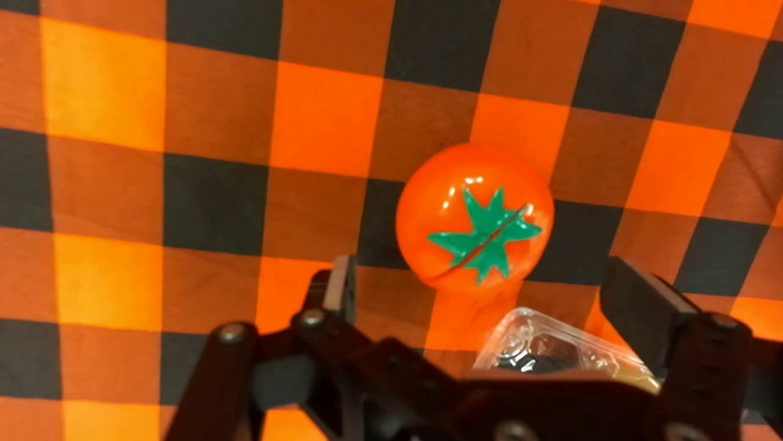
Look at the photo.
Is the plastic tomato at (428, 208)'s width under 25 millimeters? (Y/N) N
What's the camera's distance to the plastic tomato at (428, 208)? Roughly 15.6 centimeters.
